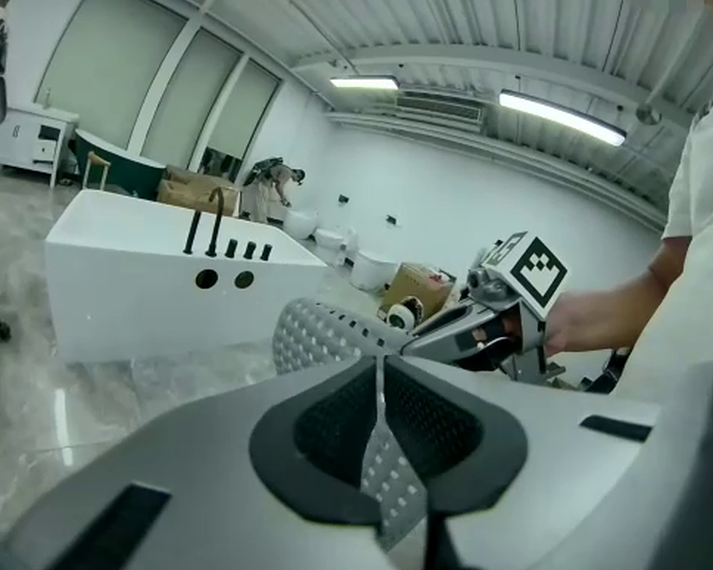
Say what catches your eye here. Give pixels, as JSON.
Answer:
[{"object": "mat", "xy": [383, 454]}]

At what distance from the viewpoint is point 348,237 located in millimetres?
3594

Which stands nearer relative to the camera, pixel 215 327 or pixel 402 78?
pixel 215 327

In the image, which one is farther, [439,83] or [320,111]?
[320,111]

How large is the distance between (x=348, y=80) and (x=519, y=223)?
2.98m

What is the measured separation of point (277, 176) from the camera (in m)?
3.02

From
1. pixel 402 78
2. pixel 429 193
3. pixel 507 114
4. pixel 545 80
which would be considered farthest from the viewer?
pixel 429 193

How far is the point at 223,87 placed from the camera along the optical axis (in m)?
2.36

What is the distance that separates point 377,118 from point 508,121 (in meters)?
2.03

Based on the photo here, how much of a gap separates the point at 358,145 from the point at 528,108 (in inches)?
121.27

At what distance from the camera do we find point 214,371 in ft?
3.44

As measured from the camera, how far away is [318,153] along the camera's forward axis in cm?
412.0

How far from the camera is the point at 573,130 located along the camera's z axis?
1.39 meters

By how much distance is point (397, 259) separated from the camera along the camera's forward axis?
341.0 cm

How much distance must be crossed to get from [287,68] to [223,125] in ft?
4.60

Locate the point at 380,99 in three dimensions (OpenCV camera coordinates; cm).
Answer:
(34.0, -301.8, 286.6)

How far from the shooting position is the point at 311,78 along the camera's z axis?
112.08 inches

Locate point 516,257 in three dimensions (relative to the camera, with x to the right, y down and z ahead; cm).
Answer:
(14.9, -2.3, 17.6)
